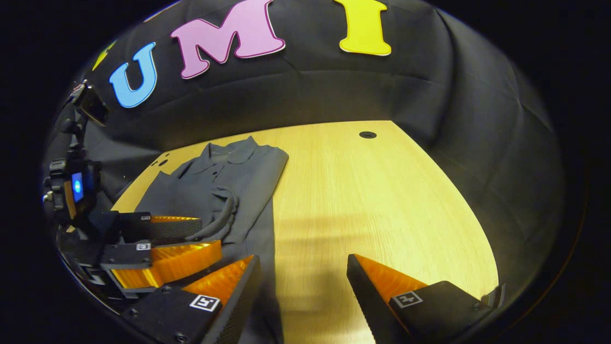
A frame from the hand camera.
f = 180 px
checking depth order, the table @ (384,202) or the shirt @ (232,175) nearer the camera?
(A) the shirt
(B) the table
B
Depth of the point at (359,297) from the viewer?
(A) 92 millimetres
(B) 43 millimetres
A
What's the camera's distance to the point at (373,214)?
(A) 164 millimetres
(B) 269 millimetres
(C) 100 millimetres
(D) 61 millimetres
B
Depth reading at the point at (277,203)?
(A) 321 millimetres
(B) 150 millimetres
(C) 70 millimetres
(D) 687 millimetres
A
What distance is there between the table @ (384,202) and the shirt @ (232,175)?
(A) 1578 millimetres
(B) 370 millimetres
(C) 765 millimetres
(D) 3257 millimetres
B
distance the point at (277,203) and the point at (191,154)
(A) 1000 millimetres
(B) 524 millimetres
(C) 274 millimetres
B
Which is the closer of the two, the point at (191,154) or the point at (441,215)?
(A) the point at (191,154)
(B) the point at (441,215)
B
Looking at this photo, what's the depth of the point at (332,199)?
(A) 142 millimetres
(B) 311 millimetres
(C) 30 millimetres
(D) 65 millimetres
B
